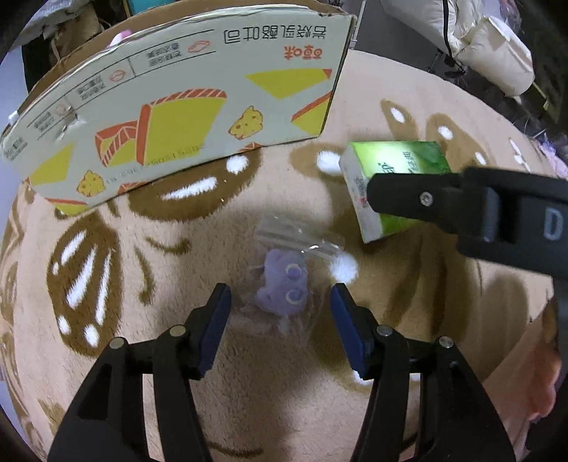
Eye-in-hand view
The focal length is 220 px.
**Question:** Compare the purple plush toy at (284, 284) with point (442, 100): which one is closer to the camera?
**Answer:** the purple plush toy at (284, 284)

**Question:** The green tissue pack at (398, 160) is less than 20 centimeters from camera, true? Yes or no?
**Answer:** yes

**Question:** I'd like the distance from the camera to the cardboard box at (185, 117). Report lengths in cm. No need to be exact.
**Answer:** approx. 11 centimeters

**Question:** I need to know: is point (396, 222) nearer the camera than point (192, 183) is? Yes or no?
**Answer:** yes

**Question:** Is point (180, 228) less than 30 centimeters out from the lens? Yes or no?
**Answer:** yes

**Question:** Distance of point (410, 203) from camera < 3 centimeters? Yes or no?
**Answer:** no

